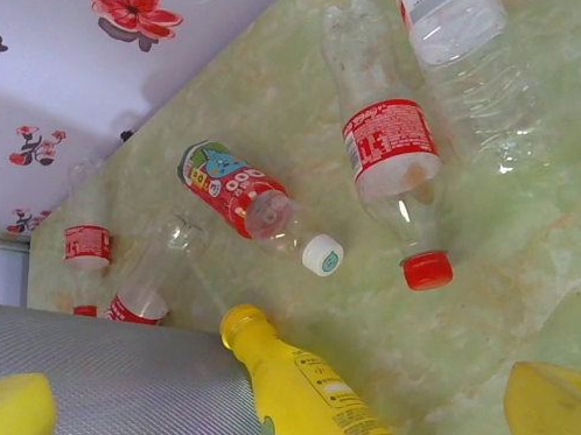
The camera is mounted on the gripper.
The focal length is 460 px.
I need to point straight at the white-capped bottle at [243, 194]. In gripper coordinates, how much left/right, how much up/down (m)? Move 0.025 metres to the left and 0.083 metres down.
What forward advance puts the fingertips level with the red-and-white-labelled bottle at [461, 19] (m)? 0.257 metres in the pointing direction.
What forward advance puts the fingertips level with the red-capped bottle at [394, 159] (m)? 0.227 metres in the pointing direction.
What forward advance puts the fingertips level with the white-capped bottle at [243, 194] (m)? 0.304 metres in the pointing direction.
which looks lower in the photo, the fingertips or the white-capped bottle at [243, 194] The fingertips are lower in the photo.
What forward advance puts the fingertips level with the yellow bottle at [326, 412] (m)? 0.146 metres in the pointing direction.
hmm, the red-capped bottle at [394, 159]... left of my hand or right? It's right for the red-capped bottle at [394, 159].
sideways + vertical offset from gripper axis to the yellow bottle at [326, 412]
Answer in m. The in-plane displacement from the gripper axis to the yellow bottle at [326, 412] amounts to 0.035 metres to the right and 0.172 metres down.
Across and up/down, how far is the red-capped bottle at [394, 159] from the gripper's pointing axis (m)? Aligning the claw with the red-capped bottle at [394, 159] in the gripper's own frame takes 0.083 metres to the right and 0.025 metres down.
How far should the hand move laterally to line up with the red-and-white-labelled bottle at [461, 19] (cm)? Best guess: 12.6 centimetres to the right.
